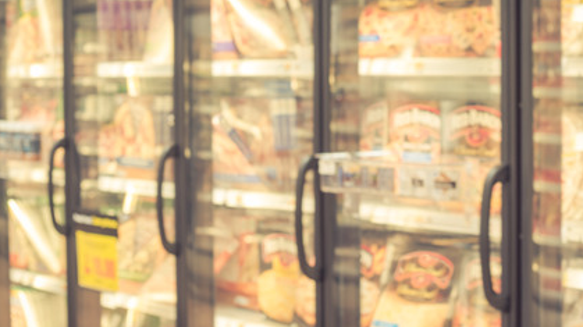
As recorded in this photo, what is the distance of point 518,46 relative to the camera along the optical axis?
7.79 feet

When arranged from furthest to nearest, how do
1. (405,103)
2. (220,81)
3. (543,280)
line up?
(220,81) > (405,103) > (543,280)

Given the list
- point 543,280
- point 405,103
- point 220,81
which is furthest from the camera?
point 220,81

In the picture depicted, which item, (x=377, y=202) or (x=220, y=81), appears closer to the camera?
(x=377, y=202)

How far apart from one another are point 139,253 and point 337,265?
1.09m

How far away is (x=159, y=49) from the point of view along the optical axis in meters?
3.60

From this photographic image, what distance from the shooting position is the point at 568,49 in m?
2.42

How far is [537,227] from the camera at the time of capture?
241 centimetres

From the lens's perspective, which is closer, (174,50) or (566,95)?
(566,95)

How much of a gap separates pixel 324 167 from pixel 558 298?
2.49 ft

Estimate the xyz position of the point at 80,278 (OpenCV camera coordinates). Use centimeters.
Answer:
(-80, 44, 381)

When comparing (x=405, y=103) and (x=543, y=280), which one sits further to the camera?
(x=405, y=103)

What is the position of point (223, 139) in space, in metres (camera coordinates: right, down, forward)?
(-0.23, -0.08, 3.33)

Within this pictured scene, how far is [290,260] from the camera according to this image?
3224 mm

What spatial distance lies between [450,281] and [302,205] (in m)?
0.51

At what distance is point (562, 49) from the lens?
7.94 feet

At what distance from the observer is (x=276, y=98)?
3.20 m

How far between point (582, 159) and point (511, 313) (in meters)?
0.44

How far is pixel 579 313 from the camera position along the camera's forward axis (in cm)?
254

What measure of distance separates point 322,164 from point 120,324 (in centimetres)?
143

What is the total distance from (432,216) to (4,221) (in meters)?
2.34

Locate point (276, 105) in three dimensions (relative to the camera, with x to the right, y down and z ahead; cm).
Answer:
(-5, -19, 318)

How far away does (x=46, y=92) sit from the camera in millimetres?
4286
